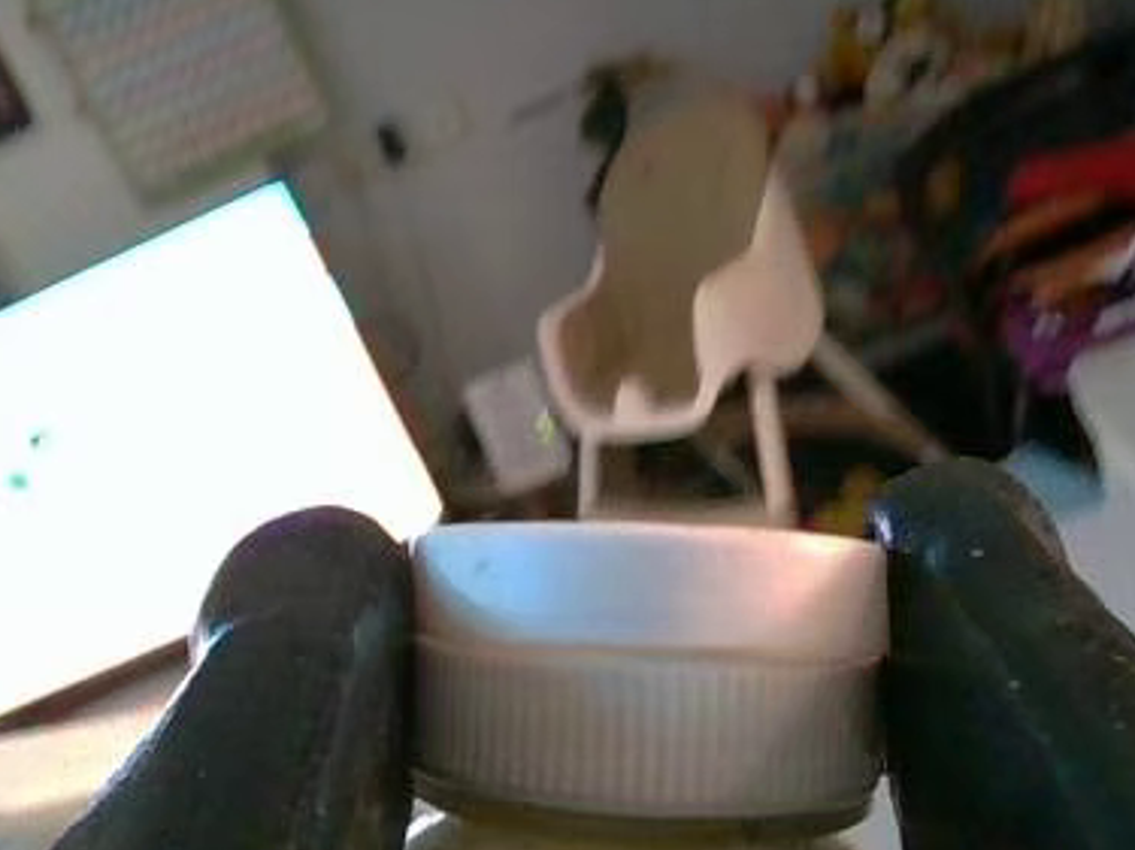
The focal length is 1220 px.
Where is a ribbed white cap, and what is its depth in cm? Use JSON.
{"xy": [646, 648], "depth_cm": 8.5}
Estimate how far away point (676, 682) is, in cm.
8.5
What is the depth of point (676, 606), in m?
0.085
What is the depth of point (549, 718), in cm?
8.5
